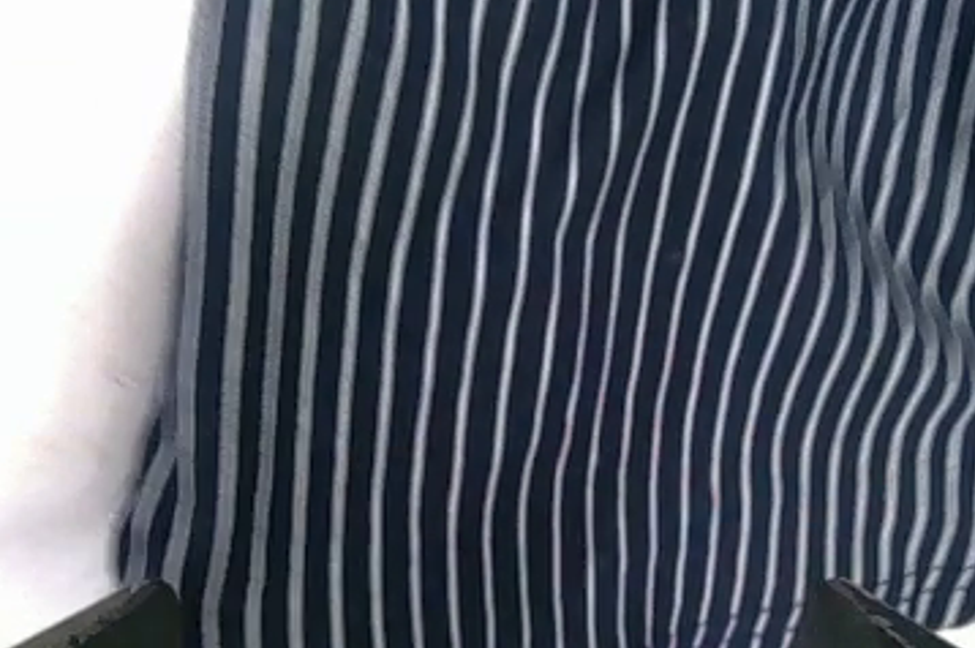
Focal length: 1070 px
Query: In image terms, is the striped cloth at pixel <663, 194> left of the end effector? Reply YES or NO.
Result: NO.
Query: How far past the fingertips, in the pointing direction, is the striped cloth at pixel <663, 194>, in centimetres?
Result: 7.0
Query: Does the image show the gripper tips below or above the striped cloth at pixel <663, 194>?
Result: Below.
